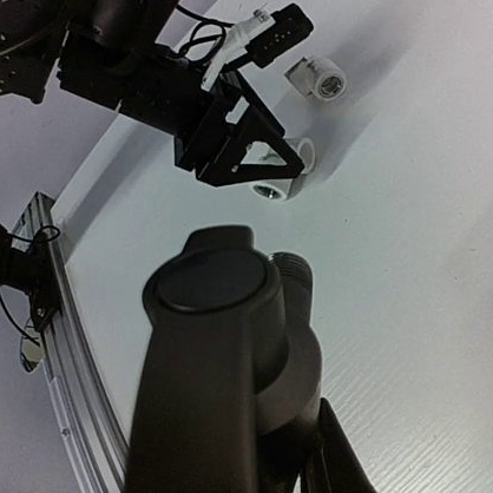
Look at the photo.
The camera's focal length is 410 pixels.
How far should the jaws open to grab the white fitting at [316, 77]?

The white fitting at [316, 77]: about 2.2 inches.

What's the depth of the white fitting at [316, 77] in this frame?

Its depth is about 15.2 inches.

